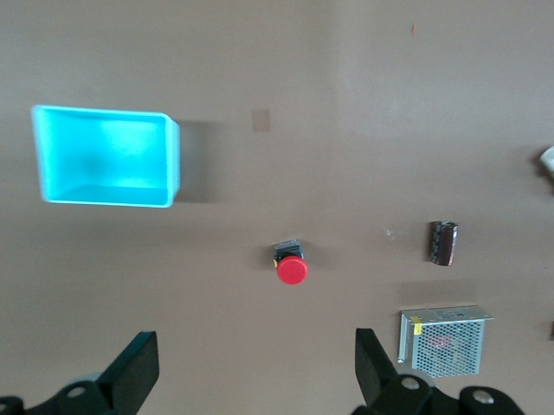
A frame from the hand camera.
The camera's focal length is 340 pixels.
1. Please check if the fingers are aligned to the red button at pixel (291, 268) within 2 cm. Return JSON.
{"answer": false}
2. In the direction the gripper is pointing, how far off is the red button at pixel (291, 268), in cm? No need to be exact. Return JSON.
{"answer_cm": 26}
